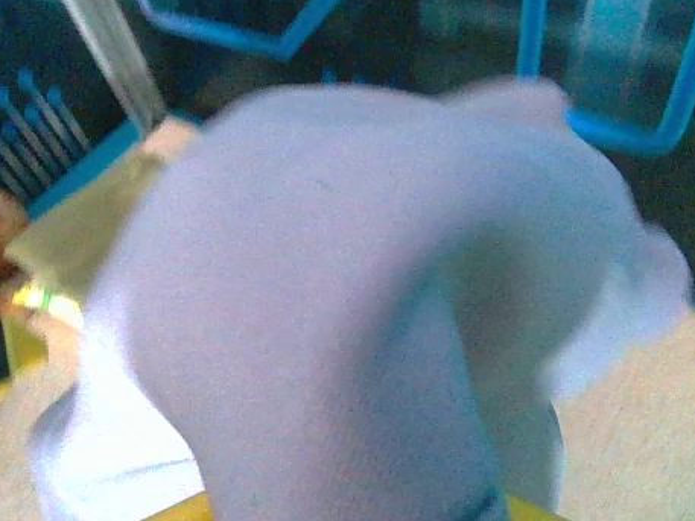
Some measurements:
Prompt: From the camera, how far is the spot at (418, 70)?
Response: Approximately 54.2 centimetres.

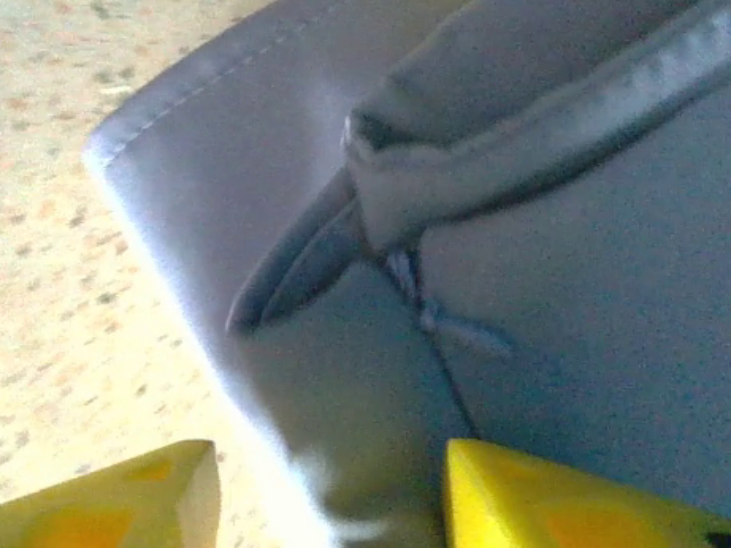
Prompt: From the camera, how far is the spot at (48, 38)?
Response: Approximately 14.0 centimetres.

